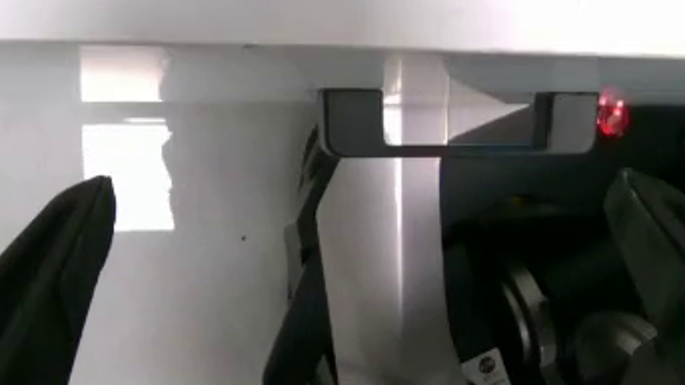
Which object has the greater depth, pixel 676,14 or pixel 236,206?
pixel 236,206

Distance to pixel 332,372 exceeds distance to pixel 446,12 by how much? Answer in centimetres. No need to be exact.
40

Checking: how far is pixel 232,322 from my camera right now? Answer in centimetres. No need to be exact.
70

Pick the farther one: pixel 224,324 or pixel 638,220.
pixel 224,324

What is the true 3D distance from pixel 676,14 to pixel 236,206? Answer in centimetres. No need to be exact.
61

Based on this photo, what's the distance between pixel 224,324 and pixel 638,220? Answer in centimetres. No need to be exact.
61

